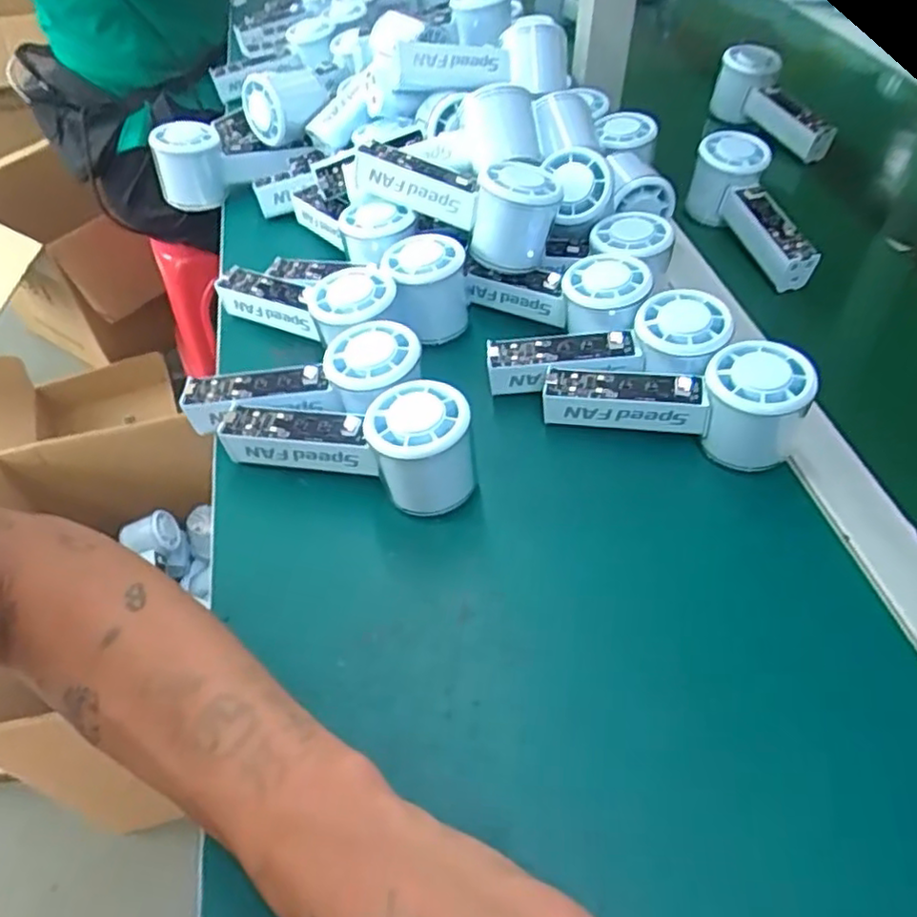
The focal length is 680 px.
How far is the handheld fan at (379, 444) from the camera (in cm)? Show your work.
Edges: (224, 450), (471, 410)
Physical span ≈ 14.6 cm
Span in pixels = √((471 − 224)² + (450 − 410)²) = 250 px
Distance = focal length × physical span ÷ span in pixels = 680 × 14.6 ÷ 250 = 39.7 cm
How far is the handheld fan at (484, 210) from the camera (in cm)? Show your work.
Edges: (354, 163), (557, 214)
Physical span ≈ 14.9 cm
Span in pixels = √((557 − 354)² + (214 − 163)²) = 209 px
Distance = focal length × physical span ÷ span in pixels = 680 × 14.9 ÷ 209 = 48.5 cm
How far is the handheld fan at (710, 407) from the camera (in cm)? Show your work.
Edges: (551, 368), (798, 430)
Physical span ≈ 15.4 cm
Span in pixels = √((798 − 551)² + (430 − 368)²) = 255 px
Distance = focal length × physical span ÷ span in pixels = 680 × 15.4 ÷ 255 = 41.1 cm
